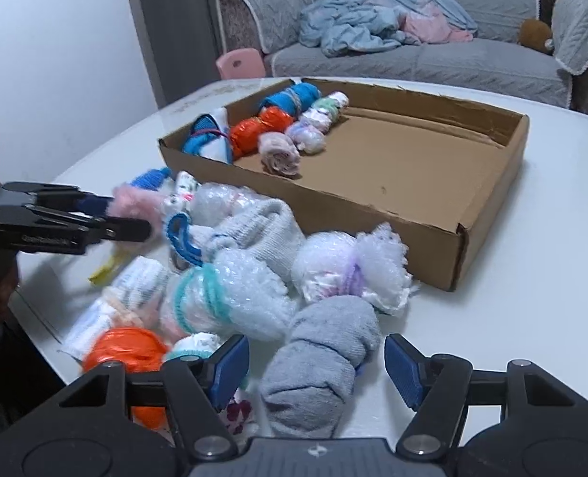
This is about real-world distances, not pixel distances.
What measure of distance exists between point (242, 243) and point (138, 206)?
0.12 meters

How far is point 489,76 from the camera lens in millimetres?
971

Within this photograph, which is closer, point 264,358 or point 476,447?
point 476,447

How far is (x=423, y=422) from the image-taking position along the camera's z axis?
60mm

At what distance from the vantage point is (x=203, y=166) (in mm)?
306

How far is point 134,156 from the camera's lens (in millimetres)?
486

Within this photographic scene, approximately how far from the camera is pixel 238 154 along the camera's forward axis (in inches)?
14.95

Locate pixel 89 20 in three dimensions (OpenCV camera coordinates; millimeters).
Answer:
(-884, -939, 1108)

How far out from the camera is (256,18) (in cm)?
126.1

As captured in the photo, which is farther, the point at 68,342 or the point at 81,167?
the point at 81,167

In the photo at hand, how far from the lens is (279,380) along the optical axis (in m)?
0.14

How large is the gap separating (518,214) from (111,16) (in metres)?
1.68

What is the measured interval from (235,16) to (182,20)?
0.92 m

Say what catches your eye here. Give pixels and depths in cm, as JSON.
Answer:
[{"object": "pink toy", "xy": [132, 206], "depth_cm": 26.6}, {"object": "grey rolled sock", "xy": [323, 363], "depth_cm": 13.9}]

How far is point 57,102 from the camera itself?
3.680 ft

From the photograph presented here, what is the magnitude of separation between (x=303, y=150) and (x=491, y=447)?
1.145 feet

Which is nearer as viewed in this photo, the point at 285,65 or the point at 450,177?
the point at 450,177

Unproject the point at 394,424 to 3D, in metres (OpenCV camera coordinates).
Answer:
(0.047, 0.087, 0.145)
